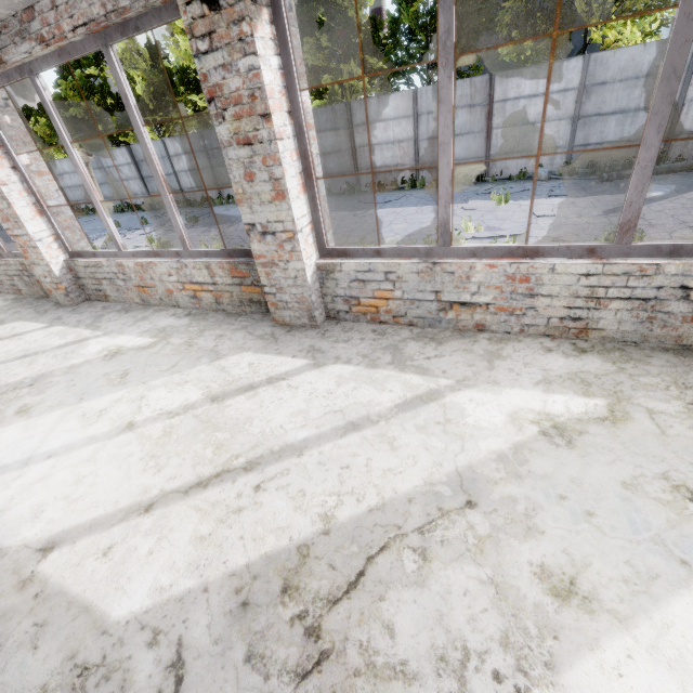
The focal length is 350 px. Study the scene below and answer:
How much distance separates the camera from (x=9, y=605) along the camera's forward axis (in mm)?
1838

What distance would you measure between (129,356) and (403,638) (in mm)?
3836

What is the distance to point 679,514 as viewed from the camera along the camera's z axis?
173 centimetres

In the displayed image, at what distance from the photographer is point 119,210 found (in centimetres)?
2370

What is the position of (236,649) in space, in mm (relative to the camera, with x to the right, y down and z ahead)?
(-488, 1343, 1537)

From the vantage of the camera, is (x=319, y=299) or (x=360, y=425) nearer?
(x=360, y=425)

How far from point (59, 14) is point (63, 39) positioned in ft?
0.60

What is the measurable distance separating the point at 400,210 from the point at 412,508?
493 inches

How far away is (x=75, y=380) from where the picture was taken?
368 centimetres

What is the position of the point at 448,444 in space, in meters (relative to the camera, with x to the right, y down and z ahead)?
(0.68, 0.65, 2.29)

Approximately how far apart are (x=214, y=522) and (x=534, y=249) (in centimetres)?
307

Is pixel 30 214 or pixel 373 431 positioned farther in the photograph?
pixel 30 214

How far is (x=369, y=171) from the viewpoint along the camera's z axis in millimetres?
17016

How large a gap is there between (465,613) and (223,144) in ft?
12.2

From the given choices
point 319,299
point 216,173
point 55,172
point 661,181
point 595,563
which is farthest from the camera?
point 55,172

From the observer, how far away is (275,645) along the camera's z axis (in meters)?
1.53

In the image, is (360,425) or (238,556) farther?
(360,425)

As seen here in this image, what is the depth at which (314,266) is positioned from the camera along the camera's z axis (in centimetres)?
362

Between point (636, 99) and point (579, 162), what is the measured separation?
2.31 metres

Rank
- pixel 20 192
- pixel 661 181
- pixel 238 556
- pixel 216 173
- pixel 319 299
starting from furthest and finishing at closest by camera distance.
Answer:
pixel 216 173 > pixel 661 181 > pixel 20 192 > pixel 319 299 > pixel 238 556

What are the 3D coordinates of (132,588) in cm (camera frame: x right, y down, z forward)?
(-112, 127, 182)

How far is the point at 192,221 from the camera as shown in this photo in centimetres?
1666

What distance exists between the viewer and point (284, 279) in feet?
12.0
